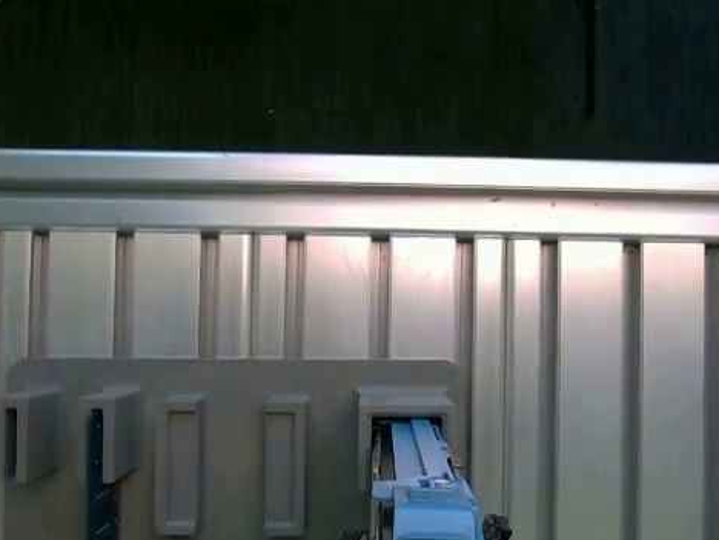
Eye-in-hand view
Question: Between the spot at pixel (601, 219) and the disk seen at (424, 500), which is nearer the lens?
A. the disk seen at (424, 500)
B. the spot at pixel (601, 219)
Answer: A. the disk seen at (424, 500)

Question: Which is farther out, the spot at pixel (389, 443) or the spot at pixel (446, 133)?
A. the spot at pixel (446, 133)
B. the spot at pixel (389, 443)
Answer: A. the spot at pixel (446, 133)

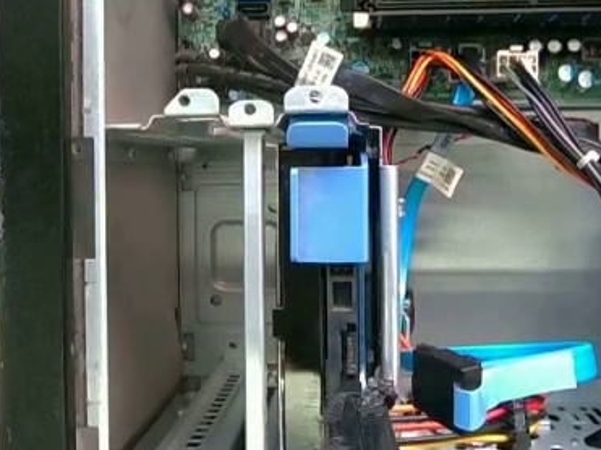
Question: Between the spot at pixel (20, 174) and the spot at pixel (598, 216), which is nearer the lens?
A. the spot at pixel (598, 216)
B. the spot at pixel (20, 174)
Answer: B. the spot at pixel (20, 174)

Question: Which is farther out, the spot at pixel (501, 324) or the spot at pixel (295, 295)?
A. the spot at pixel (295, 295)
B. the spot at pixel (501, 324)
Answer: B. the spot at pixel (501, 324)

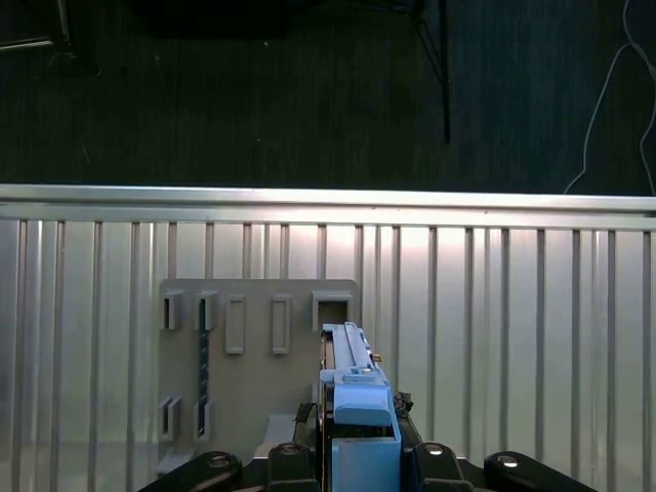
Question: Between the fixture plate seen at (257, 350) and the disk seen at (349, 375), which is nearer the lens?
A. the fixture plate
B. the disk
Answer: B. the disk

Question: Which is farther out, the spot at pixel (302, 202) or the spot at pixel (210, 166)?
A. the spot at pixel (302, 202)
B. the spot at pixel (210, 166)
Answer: B. the spot at pixel (210, 166)

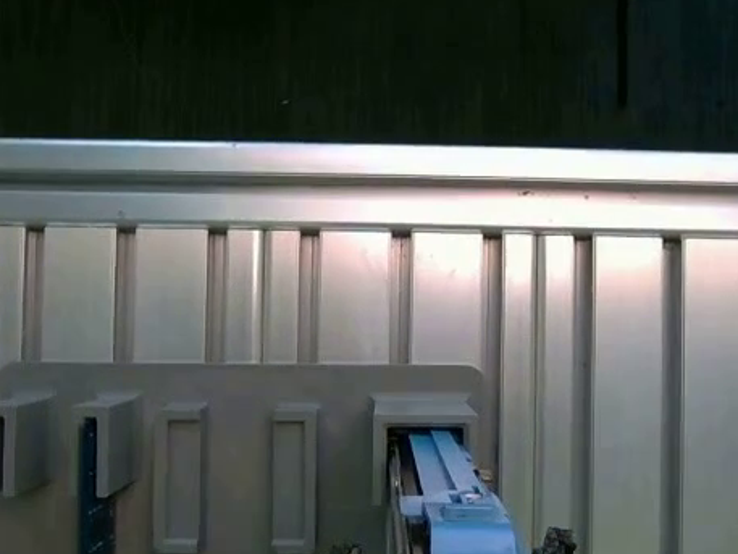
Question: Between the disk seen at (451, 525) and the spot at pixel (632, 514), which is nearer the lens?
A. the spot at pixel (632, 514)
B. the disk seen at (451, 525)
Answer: B. the disk seen at (451, 525)

